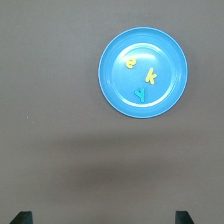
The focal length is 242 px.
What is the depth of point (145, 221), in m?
0.625
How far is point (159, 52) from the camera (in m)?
0.541
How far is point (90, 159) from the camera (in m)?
0.594
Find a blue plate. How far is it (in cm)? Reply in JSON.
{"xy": [112, 92], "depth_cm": 55.2}
